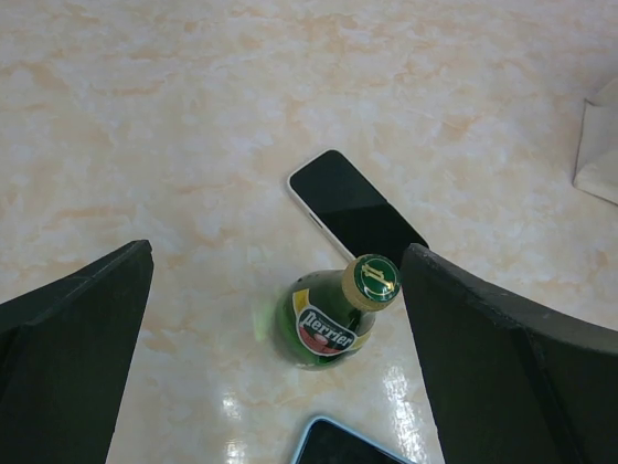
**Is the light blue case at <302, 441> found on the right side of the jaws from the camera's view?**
yes

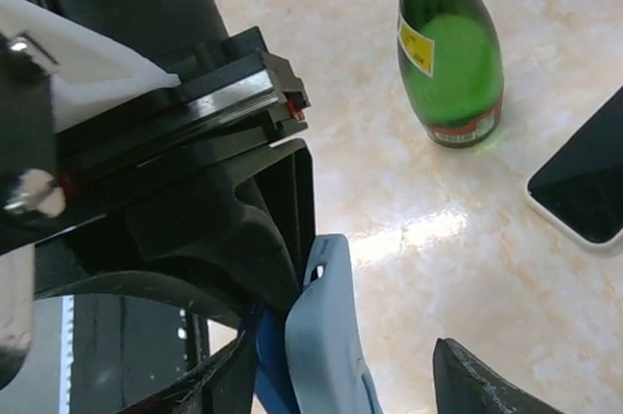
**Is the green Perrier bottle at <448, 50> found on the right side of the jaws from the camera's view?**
yes

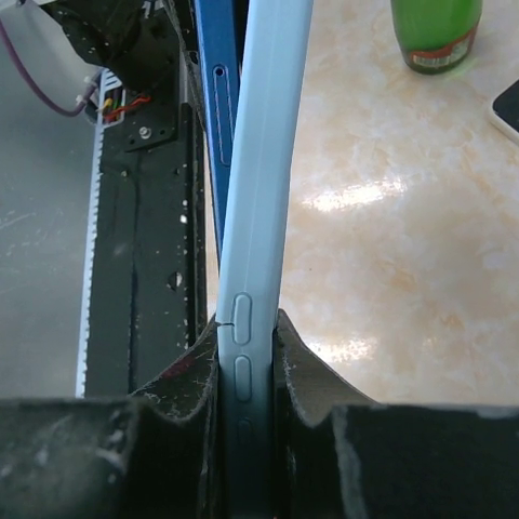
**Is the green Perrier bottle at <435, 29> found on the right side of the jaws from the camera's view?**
yes

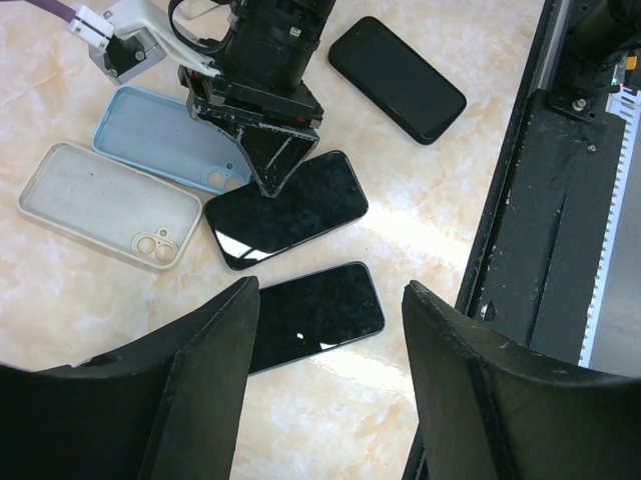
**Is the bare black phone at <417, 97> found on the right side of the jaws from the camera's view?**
yes

